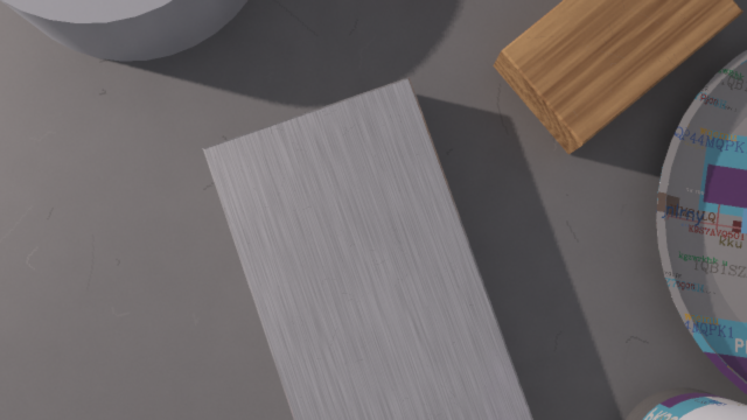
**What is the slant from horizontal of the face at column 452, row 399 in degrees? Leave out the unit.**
0

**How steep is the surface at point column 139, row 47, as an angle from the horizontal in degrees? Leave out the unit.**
90

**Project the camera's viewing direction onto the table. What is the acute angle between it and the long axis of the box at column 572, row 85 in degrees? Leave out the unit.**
53

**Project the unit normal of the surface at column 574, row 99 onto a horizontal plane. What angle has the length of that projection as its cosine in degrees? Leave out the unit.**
90

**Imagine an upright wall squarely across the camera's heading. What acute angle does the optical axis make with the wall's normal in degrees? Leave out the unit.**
85

